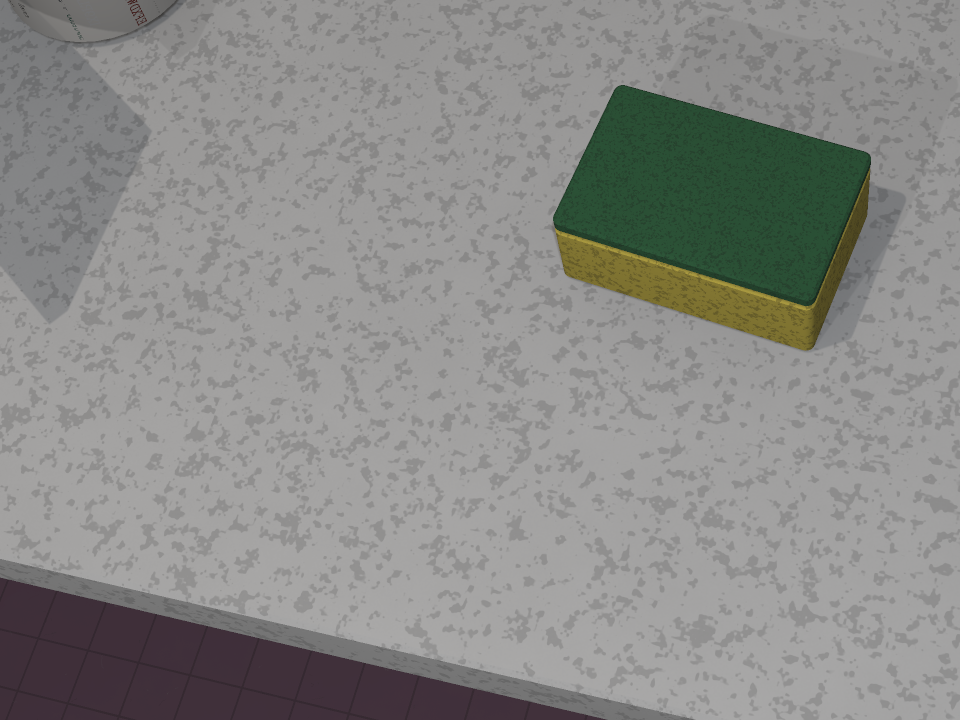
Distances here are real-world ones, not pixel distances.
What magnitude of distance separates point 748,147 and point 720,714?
20.0cm

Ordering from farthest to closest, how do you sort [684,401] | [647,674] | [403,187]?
1. [403,187]
2. [684,401]
3. [647,674]

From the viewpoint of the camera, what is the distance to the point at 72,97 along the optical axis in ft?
2.522

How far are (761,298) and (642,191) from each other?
0.058 metres

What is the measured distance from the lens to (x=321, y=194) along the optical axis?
0.728m

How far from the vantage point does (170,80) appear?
765 mm

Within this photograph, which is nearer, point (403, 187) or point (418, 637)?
point (418, 637)

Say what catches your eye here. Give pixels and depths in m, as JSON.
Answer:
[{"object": "sponge", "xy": [714, 215], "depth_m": 0.650}]

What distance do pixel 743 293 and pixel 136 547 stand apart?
236 mm

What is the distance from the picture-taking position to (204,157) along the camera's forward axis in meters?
0.745

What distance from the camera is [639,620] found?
2.063ft

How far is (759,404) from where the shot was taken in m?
0.659

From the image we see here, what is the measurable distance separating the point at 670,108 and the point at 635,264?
60mm

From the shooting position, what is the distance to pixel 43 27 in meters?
0.772

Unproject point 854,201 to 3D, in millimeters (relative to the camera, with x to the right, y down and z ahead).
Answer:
(131, -55, 646)

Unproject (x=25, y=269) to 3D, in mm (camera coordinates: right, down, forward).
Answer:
(-180, -36, 733)

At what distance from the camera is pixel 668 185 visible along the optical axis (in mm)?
659

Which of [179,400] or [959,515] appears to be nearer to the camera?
[959,515]
